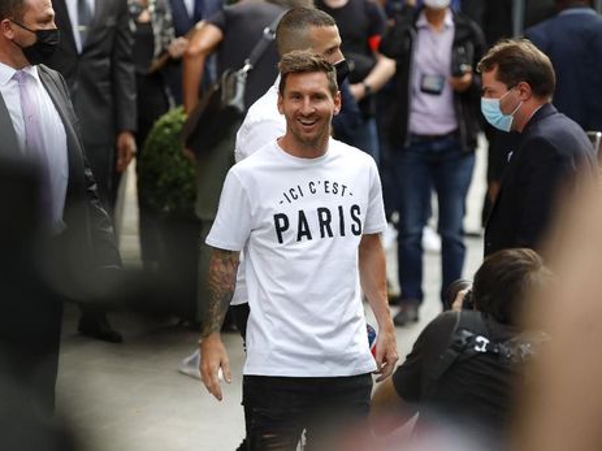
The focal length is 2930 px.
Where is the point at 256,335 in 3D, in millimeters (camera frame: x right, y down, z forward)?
(-122, 304, 8070)

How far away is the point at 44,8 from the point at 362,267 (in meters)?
1.52

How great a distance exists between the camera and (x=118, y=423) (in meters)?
3.29

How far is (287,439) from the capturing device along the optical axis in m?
8.09

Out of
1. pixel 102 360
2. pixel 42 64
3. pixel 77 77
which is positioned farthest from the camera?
pixel 77 77

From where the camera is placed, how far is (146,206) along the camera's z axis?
52.2ft

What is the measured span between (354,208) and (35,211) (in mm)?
5305

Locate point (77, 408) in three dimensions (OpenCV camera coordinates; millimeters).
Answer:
(-224, 184, 2935)

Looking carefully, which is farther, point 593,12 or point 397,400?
point 593,12

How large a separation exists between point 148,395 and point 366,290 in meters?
2.85

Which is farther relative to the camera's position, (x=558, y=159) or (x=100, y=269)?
(x=558, y=159)

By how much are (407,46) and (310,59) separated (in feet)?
27.2

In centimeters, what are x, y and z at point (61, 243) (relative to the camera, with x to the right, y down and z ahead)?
(-26, 2, 315)

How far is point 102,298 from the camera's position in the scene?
3039 millimetres

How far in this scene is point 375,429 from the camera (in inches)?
341

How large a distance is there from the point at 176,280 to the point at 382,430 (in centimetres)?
549

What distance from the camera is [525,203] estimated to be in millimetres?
10289

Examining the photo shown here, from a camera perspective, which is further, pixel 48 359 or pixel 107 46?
pixel 107 46

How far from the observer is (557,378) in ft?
23.2

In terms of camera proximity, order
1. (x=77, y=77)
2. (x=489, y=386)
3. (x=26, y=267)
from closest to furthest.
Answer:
(x=26, y=267), (x=489, y=386), (x=77, y=77)

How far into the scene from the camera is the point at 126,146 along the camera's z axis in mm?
15328

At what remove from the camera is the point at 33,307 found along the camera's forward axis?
297 cm

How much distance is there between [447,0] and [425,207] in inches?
46.0
